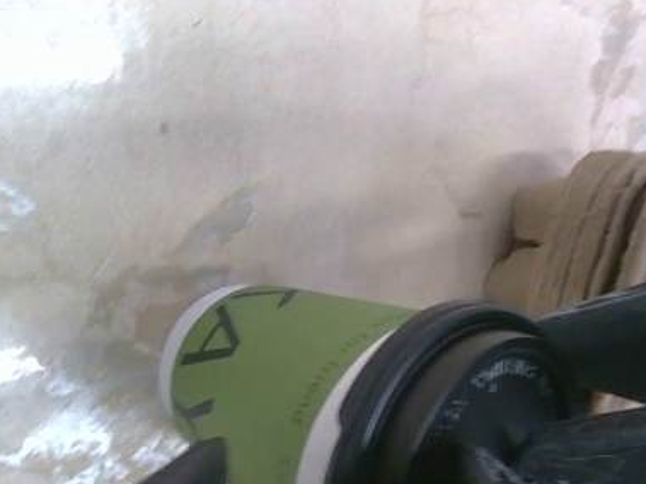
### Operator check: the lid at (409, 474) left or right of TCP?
Right

